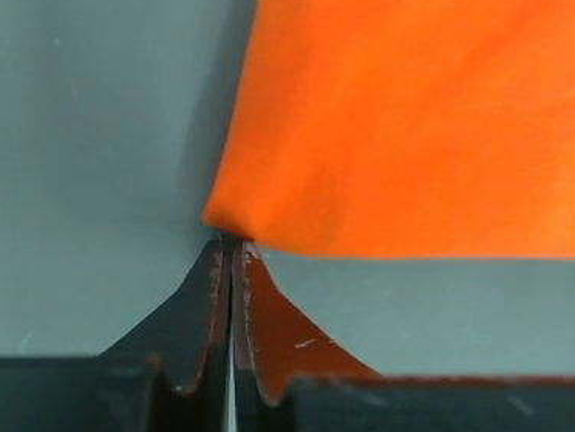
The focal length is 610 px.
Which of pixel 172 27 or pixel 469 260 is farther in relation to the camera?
pixel 469 260

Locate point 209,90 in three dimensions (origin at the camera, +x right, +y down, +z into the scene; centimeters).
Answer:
(-1.8, -2.9, 13.9)

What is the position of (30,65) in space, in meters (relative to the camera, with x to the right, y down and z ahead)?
(-0.057, -0.033, 0.127)

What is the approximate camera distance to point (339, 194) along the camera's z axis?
0.147 meters

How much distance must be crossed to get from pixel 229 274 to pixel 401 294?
2.63 inches

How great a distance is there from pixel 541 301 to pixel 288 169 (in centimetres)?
9.2

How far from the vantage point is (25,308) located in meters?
0.144

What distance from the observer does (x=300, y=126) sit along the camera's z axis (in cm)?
13.8

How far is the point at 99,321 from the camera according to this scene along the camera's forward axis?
151 millimetres

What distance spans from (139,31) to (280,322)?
7.5 centimetres

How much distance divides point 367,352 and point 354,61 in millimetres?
83

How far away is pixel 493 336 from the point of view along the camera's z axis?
0.184m

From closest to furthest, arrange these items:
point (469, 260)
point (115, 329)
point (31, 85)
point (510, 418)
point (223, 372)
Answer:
1. point (510, 418)
2. point (223, 372)
3. point (31, 85)
4. point (115, 329)
5. point (469, 260)

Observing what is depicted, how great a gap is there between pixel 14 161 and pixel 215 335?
7.4cm

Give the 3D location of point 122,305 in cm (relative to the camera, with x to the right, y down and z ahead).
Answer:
(-4.2, 2.3, 15.1)

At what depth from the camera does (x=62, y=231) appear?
14.1cm

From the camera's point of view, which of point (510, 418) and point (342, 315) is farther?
point (342, 315)

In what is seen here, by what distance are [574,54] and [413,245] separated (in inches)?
2.33

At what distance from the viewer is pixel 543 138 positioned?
0.153 m

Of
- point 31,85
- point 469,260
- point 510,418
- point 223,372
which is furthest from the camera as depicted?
point 469,260

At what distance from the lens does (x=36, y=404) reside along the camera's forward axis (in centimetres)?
3.2

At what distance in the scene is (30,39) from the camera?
0.410ft

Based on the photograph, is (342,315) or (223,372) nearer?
(223,372)
